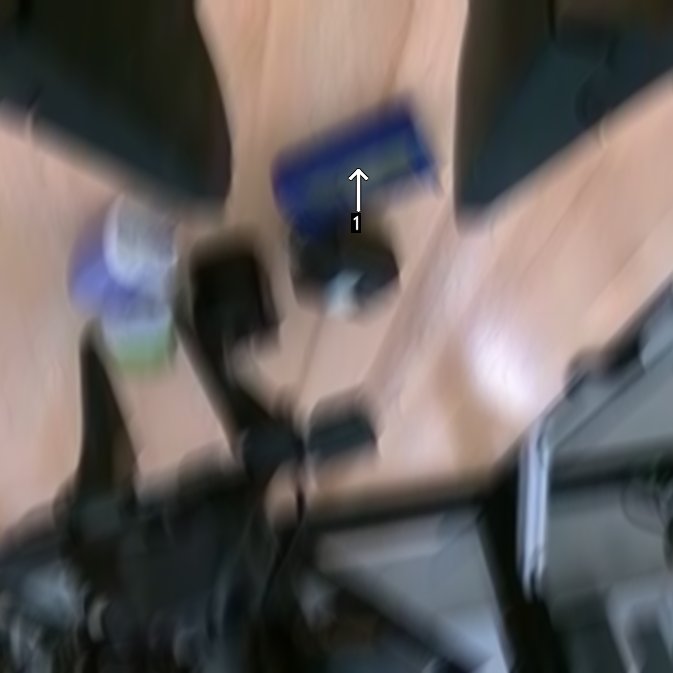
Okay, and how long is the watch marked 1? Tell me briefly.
Somewhere around 62 millimeters.
